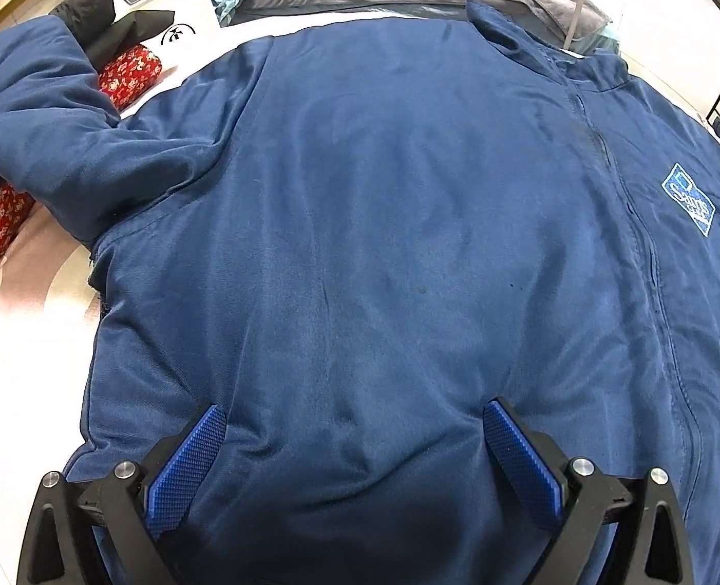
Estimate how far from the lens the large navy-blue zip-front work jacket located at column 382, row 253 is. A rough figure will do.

12 centimeters

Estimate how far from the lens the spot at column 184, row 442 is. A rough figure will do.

8 centimeters

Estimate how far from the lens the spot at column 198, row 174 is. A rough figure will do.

14 centimeters

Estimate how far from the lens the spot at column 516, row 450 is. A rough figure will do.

8 centimeters

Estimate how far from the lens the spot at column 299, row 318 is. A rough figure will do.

11 centimeters

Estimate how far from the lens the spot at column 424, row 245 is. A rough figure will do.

12 centimeters

